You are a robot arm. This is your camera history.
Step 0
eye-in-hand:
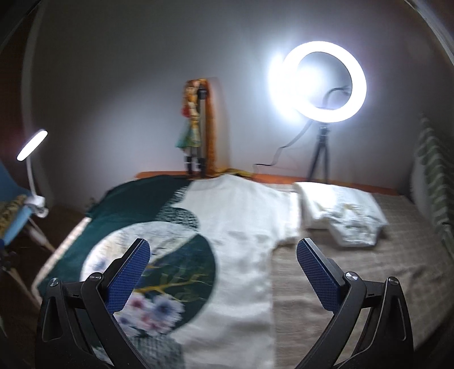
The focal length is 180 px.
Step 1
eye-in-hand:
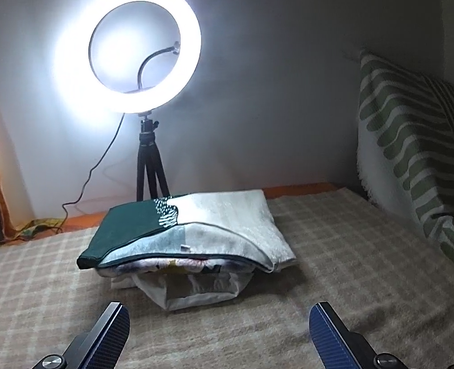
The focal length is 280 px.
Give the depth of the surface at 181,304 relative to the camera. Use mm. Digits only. 309
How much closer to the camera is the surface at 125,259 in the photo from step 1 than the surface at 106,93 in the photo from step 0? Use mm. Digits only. 226
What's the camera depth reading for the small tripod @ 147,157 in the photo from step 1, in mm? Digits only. 521
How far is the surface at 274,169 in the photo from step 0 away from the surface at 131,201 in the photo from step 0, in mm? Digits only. 493
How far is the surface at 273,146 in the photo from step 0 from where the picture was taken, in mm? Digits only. 564
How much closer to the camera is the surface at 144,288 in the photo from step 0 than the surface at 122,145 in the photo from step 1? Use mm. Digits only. 309
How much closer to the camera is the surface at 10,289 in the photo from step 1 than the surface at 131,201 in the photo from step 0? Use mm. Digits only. 146
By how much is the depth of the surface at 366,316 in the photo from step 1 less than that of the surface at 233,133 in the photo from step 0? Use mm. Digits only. 295
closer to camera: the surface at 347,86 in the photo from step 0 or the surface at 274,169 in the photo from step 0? surface at 347,86 in the photo from step 0
